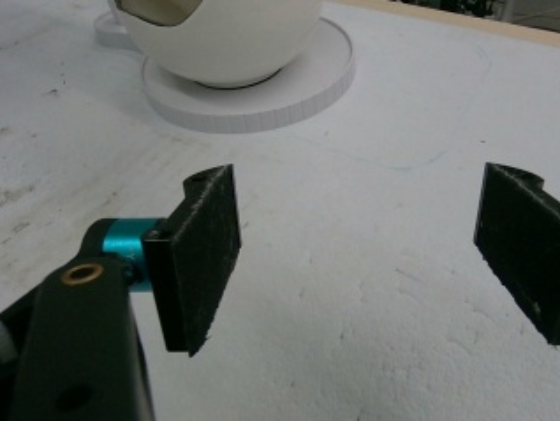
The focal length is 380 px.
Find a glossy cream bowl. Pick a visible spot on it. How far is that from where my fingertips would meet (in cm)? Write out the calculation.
Where the fingertips would meet: at (357, 233), depth: about 11.2 cm
Glossy cream bowl: at (222, 41), depth: about 22.0 cm
Forward = object depth - fingertip depth = 22.0 - 11.2 = 10.8 cm
Right of the fingertips: about -6.9 cm
Down from the fingertips: about -10.4 cm
Total distance = sqrt(forward^2 + right^2 + down^2) = sqrt(10.8^2 + (-6.9)^2 + (-10.4)^2) = 16.5 cm
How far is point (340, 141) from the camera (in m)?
0.25
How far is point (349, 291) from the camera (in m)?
0.18
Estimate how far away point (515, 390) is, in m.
0.15
